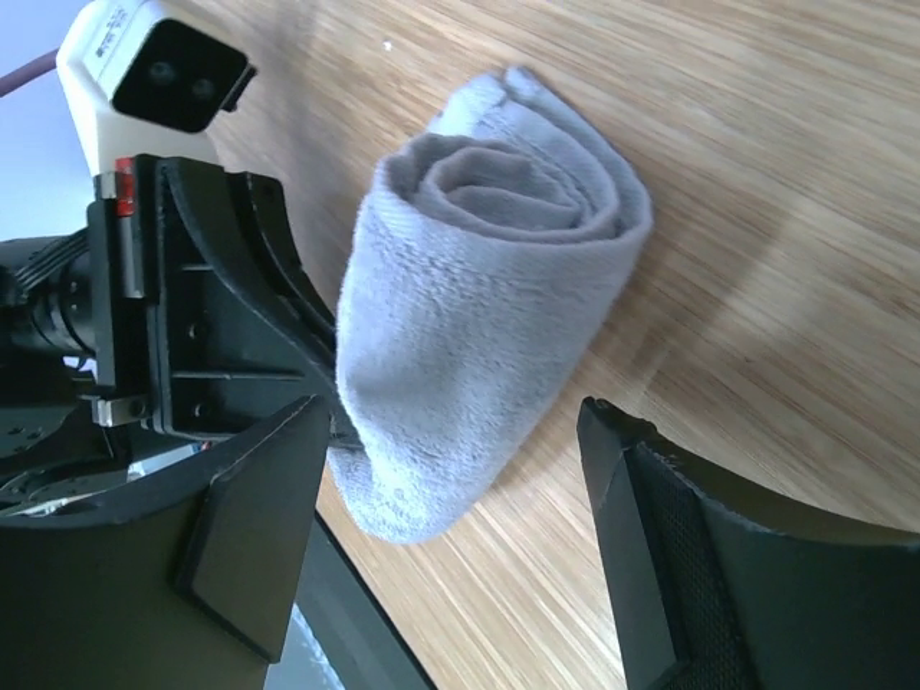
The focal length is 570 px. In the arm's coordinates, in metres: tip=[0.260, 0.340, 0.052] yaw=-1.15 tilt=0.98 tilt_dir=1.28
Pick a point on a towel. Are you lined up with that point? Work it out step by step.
Towel: at (503, 230)
Going straight down, the gripper lands at: (451, 412)
Gap right in the image: about 0.017 m
Gap up in the image: about 0.048 m
Image right, in the arm's axes = (cos(yaw), sin(yaw)) = (cos(-1.15), sin(-1.15)) = (0.408, -0.913)
Image up, in the arm's axes = (-sin(yaw), cos(yaw)) = (0.913, 0.408)
Move = gap right * image right + gap up * image up = 0.017 * (0.408, -0.913) + 0.048 * (0.913, 0.408) = (0.051, 0.004) m
New position = tip + move = (0.260, 0.340) + (0.051, 0.004) = (0.311, 0.344) m
Length of the move = sqrt(0.051^2 + 0.004^2) = 0.051 m
Lined up (within 0.02 m)? 0.051 >= 0.02, so no
